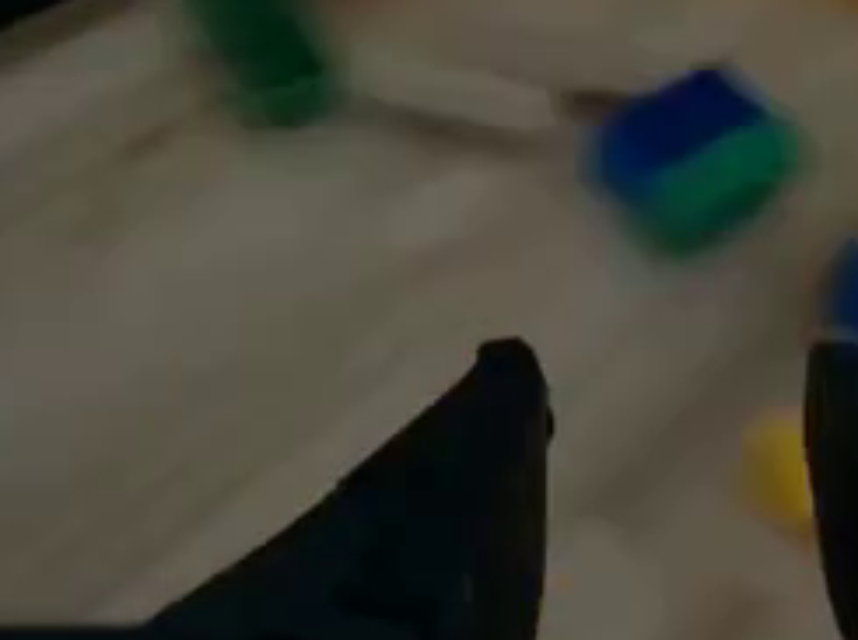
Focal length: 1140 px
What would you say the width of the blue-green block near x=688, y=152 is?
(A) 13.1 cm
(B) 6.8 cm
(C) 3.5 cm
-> (B) 6.8 cm
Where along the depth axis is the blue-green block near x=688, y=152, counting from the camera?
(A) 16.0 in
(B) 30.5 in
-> (A) 16.0 in
